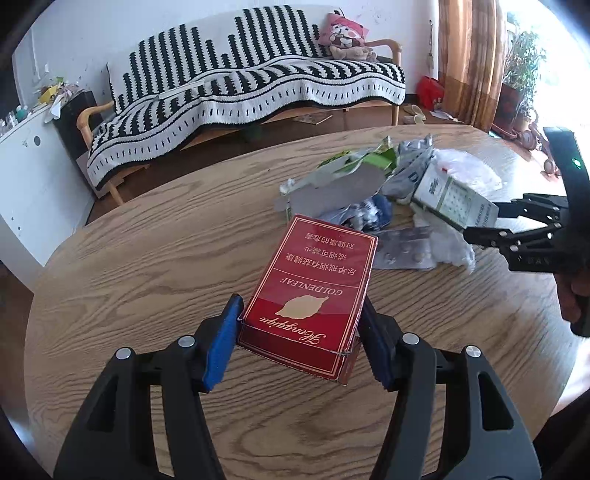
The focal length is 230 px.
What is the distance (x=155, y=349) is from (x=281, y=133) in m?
1.45

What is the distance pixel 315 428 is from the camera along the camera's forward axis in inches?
4.74

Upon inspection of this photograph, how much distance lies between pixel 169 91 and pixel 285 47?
0.77 metres

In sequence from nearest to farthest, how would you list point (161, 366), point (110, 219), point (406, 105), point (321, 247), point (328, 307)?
point (161, 366)
point (328, 307)
point (321, 247)
point (110, 219)
point (406, 105)

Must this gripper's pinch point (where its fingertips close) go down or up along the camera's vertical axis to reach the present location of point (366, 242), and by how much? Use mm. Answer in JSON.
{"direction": "up", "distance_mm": 33}

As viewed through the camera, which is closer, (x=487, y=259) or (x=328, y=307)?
(x=328, y=307)

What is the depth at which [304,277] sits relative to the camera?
0.11 meters

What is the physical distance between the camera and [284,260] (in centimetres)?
12.0

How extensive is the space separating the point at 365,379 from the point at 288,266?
0.11 m

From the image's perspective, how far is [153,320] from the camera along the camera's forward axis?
18.3 cm

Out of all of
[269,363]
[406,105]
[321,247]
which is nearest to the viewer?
[321,247]

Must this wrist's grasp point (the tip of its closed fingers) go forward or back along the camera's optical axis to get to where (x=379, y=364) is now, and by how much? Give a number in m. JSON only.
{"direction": "back", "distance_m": 0.061}

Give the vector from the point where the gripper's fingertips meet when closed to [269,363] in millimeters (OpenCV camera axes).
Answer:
(-20, 61, 26)

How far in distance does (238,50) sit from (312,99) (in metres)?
0.68

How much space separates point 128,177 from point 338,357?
5.888 ft

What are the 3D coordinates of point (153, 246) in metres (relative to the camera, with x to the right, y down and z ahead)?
(-0.179, 0.008, 0.245)

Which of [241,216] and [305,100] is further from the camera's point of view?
[305,100]

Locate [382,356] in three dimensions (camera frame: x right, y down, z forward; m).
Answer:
(0.031, 0.041, 0.068)

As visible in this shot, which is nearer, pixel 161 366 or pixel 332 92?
pixel 161 366

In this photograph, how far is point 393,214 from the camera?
0.24m

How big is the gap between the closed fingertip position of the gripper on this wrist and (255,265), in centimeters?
9.5

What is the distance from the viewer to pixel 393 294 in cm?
18.4

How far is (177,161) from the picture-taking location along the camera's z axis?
1.28 meters

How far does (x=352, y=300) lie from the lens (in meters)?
0.10

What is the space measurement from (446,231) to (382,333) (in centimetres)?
17.2

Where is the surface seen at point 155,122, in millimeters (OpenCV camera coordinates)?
(-573, -478, 702)

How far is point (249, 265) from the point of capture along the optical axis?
0.713 feet
